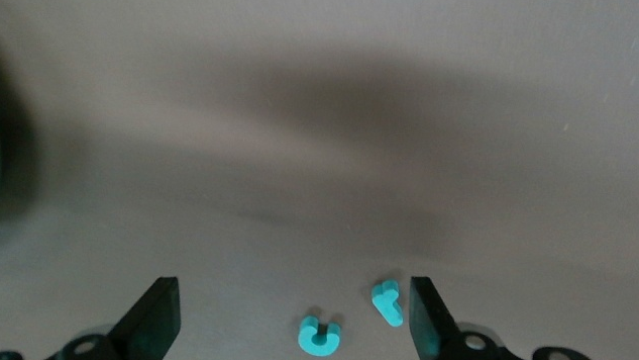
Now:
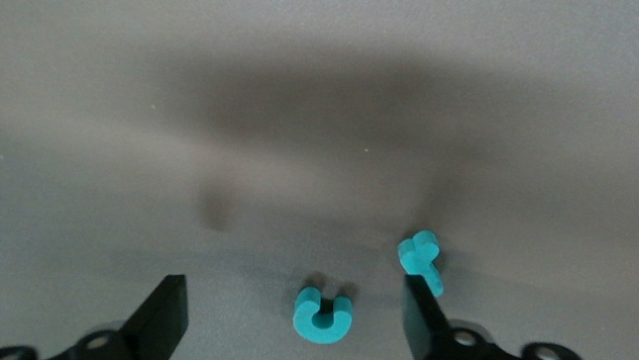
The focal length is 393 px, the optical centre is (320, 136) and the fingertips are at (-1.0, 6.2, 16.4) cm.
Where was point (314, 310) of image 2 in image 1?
[313, 332]
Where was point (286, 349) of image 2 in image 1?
[293, 359]
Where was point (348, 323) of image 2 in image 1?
[337, 341]
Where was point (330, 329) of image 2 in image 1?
[324, 345]
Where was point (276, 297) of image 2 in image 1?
[286, 322]
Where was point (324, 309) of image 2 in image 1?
[320, 332]
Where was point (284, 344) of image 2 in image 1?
[291, 355]
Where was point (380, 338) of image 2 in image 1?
[361, 353]
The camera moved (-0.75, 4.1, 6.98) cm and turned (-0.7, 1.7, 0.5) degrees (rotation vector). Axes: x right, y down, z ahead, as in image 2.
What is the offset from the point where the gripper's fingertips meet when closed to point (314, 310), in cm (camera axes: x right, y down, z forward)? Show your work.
In image 1: (313, 332)
Lens distortion: small
Without the rotation = (313, 332) rotated by (0.7, -1.7, -0.5) degrees = (303, 326)
Shift in y = 326 - 310 = 16 px
Pixels from centre = 326 - 136 = 190 px
Depth = (focal length · move down - pixels from centre · move ahead) / shift = (393 · 4.1 - 190 · 6.98) / 16 = (1611.3 - 1326.2) / 16 = 285.1 / 16 = 17.8 cm
Right of the camera = (x - centre x) · depth / focal length = (314 - 320) · 17.8 / 393 = -0.3 cm
Down from the camera = (y - centre y) · depth / focal length = (310 - 136) · 17.8 / 393 = 7.9 cm
Offset = (right, down, depth) - fingertips = (-0.3, 7.9, 17.8) - (-1.0, 6.2, 16.4) = (0.7, 1.7, 1.4) cm
Between the fingers? maybe
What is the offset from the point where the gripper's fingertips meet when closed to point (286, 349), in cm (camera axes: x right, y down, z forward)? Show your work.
In image 1: (293, 359)
Lens distortion: small
Without the rotation = (293, 359) rotated by (0.7, -1.7, -0.5) degrees = (283, 353)
Shift in y = 353 - 349 = 4 px, too small to triangulate
Estimated depth ≈ 18.1 cm
Right of the camera = (x - centre x) · depth / focal length = (286 - 320) · 18.1 / 393 = -1.6 cm
Down from the camera = (y - centre y) · depth / focal length = (349 - 136) · 18.1 / 393 = 9.8 cm
Offset = (right, down, depth) - fingertips = (-1.6, 9.8, 18.1) - (-1.0, 6.2, 16.4) = (-0.6, 3.6, 1.7) cm
Between the fingers? no
